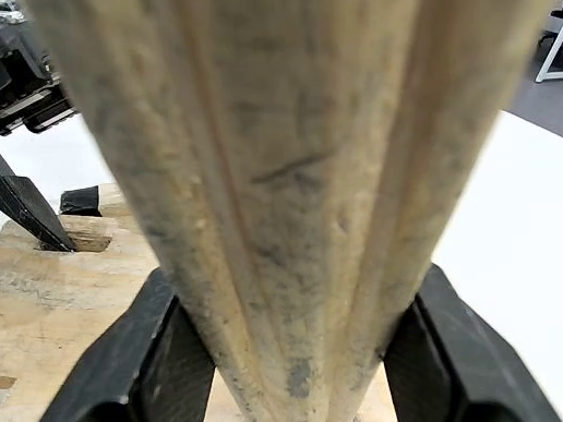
Q: How far off is the spot at pixel (43, 323) from whoever took this picture in centimetres? Round it. Number only.
A: 16
Q: Which object, the spot at pixel (44, 231) or the spot at pixel (205, 12), has more distance to the camera?
A: spot at pixel (44, 231)
Q: Depth estimate for the spot at pixel (127, 98), please. (Unit: centimetres) Round it. Number only.
A: 4
Q: Let me check the distance from the spot at pixel (43, 323) to the spot at pixel (76, 287). (Unit: centimetres) Round it. Number only.
A: 2
